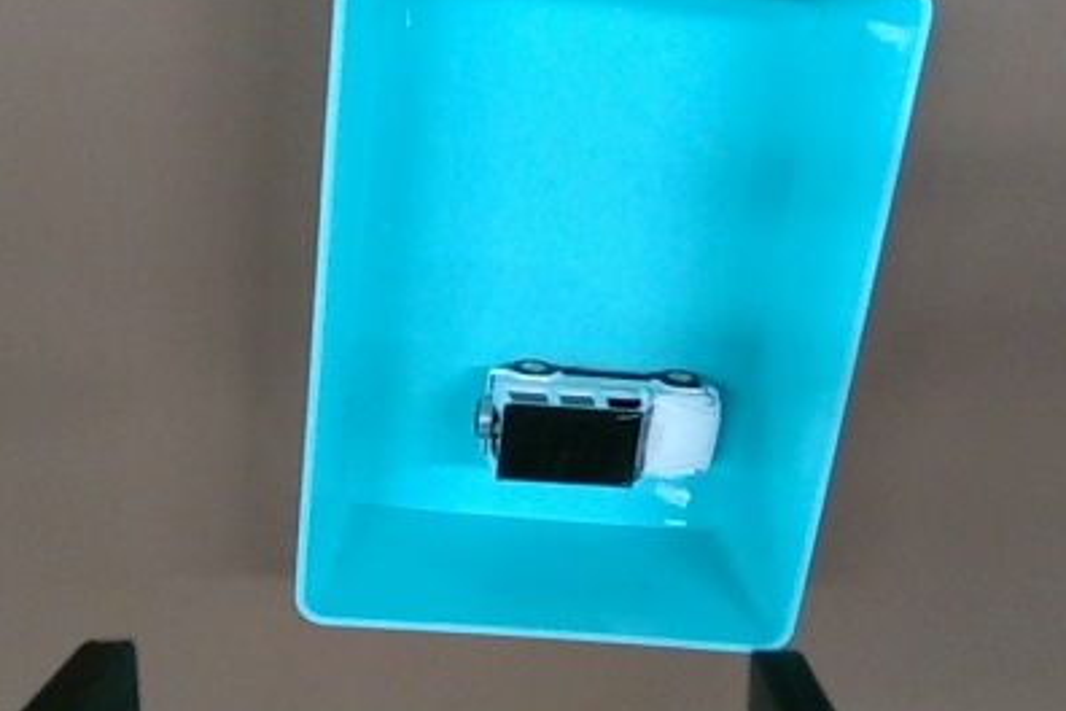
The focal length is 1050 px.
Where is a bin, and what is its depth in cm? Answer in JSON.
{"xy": [569, 154], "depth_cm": 49.1}
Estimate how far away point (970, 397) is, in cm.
53.9
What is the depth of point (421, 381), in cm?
51.6
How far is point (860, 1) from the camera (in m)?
0.425
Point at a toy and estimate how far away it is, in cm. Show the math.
Pixel: (601, 421)
Edge pixels: (476, 416), (718, 433)
Size in pixels = sqrt((718 - 476)^2 + (433 - 416)^2) = 243 px
Physical size: about 11.8 cm
Depth = focal length * physical size / size in pixels = 1050 * 11.8 / 243 = 51.0 cm
